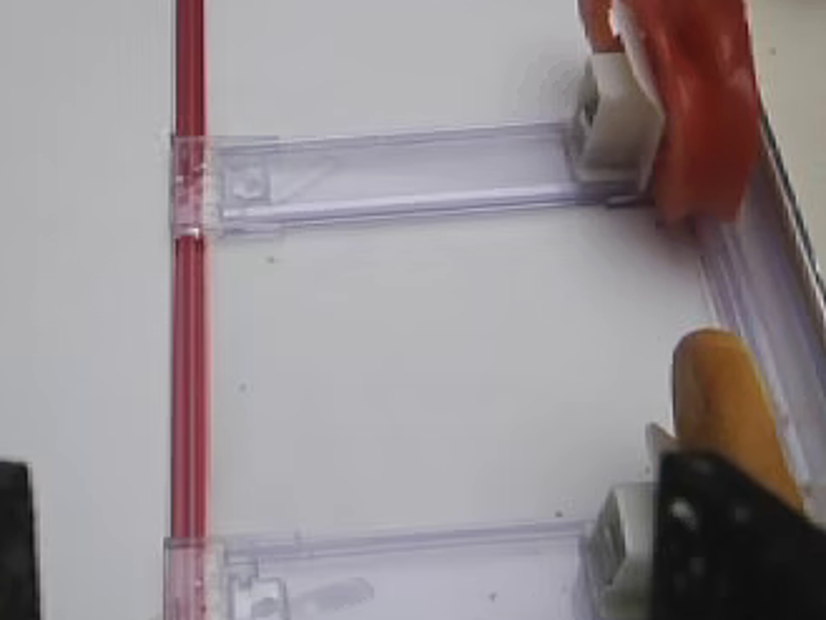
(1) How much more forward travel do the fingers need to be level with the red strip at pixel [187, 214]? In cm, please.
Solution: about 23.2 centimeters
(2) Estimate the left/right move needed to align the gripper with the red strip at pixel [187, 214]. In cm, please.
Solution: 4.2 centimeters left
